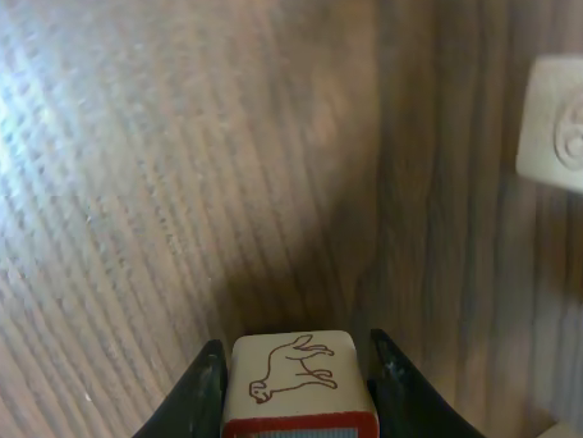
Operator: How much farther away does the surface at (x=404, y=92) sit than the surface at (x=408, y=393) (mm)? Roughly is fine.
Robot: 29
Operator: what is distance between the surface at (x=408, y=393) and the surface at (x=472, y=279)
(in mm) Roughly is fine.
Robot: 64
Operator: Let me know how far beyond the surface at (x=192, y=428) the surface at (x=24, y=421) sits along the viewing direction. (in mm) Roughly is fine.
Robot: 31
